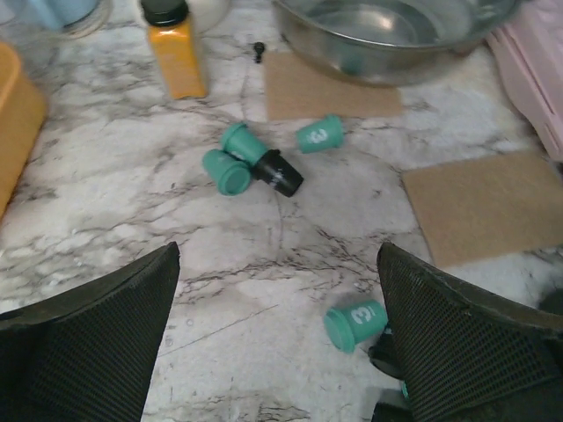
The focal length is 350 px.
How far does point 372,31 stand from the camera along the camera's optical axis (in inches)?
17.24

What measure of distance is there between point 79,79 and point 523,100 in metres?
0.50

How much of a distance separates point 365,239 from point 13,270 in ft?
1.06

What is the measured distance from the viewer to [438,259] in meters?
0.31

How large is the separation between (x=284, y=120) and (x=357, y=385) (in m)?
0.27

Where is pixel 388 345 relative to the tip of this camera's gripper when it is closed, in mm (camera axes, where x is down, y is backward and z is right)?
(81, -107, 84)

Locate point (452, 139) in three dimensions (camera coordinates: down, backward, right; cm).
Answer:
(-7.9, -36.7, 18.1)

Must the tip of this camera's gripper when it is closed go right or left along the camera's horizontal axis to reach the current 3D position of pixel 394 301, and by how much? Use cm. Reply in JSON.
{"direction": "right", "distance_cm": 4.6}

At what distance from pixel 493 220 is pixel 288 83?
10.04 inches

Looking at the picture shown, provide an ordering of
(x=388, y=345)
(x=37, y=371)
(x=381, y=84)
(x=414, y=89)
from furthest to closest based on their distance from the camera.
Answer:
(x=414, y=89), (x=381, y=84), (x=388, y=345), (x=37, y=371)

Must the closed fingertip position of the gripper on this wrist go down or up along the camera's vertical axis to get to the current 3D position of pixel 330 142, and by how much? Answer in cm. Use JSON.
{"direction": "up", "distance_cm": 8.7}

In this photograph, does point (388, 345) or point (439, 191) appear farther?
point (439, 191)

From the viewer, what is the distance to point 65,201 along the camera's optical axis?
1.112 ft

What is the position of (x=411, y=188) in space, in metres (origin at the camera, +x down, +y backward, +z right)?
(-0.024, -0.337, 0.125)

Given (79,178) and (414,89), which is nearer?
(79,178)

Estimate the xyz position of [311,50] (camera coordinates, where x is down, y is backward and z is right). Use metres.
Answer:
(-0.168, -0.355, 0.029)

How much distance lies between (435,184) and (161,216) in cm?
26.8

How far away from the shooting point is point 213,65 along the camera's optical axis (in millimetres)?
413

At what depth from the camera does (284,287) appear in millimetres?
303

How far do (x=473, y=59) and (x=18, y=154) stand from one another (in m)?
0.51

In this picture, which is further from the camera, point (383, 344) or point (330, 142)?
point (330, 142)

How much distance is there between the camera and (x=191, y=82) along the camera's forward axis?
366 millimetres

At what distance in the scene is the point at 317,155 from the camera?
0.36 metres

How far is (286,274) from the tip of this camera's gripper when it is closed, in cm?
16.3

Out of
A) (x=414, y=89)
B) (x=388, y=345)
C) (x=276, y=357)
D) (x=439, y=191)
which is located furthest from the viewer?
(x=414, y=89)

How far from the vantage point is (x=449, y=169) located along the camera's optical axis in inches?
13.54

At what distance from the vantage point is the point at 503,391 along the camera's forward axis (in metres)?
0.07
